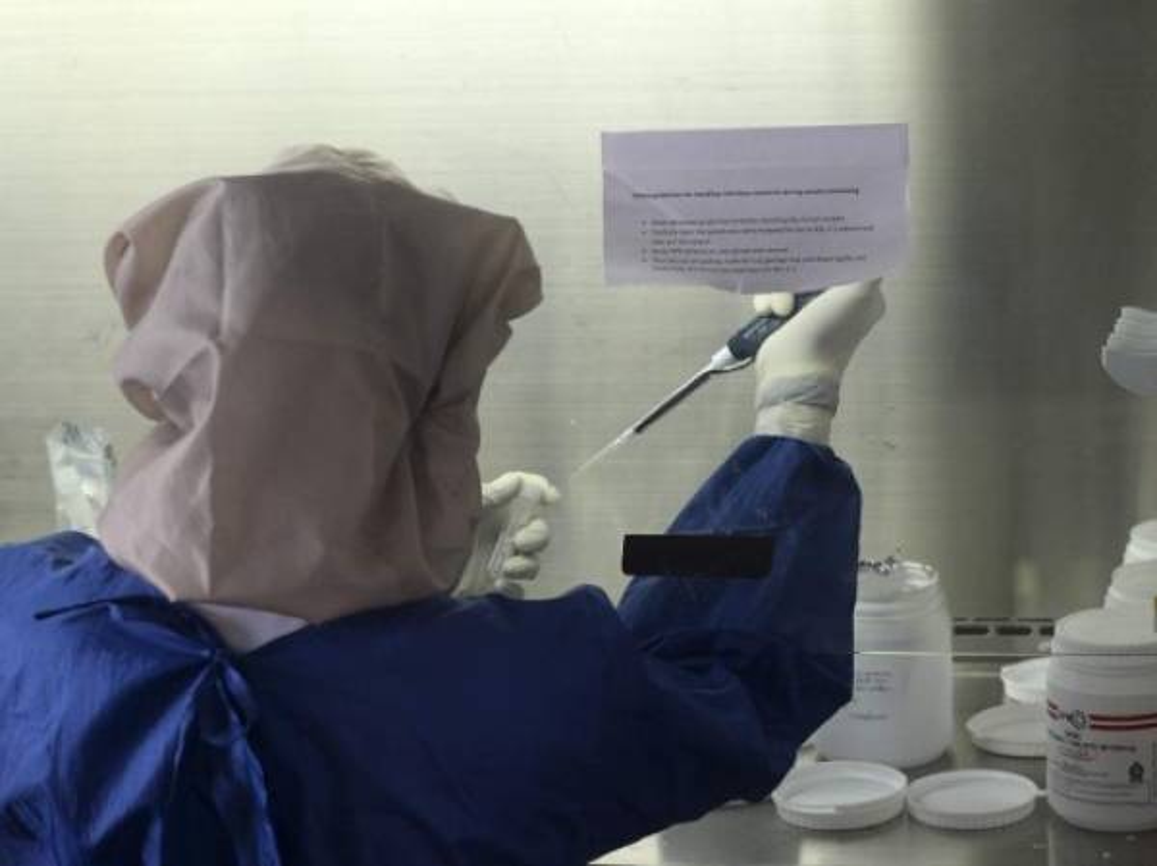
| breadth of the pink head cover | 0.3 m |
| the white lid located at column 841, row 795 depth value | 2.3 m |
| the white latex glove located at column 810, row 357 aperture needed | 0.1 m |
